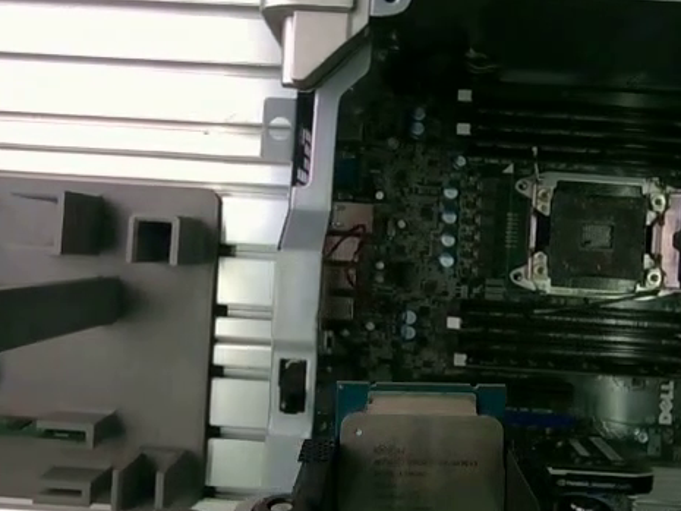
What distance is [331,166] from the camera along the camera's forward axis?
22.6 centimetres

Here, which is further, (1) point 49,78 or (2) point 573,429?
(1) point 49,78

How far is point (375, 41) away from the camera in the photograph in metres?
0.229

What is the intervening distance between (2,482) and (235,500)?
0.152 metres

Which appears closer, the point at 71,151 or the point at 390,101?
the point at 390,101

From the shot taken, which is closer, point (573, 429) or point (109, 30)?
point (573, 429)

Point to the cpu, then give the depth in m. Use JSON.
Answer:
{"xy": [416, 482], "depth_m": 0.151}

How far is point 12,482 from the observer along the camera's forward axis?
1.304 feet

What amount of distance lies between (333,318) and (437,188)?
0.333ft

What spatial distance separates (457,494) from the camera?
0.150 meters

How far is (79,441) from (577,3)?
36.1 cm

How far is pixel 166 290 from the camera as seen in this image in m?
0.388

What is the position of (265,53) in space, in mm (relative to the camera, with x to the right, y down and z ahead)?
(-49, -134, 385)

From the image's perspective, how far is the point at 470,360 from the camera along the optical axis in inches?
13.88

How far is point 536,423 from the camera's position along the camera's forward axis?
0.344 m

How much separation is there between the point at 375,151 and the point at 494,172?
0.074m

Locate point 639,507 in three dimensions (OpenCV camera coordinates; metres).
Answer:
(0.182, 0.154, 0.344)

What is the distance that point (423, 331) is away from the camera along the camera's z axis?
35.7cm
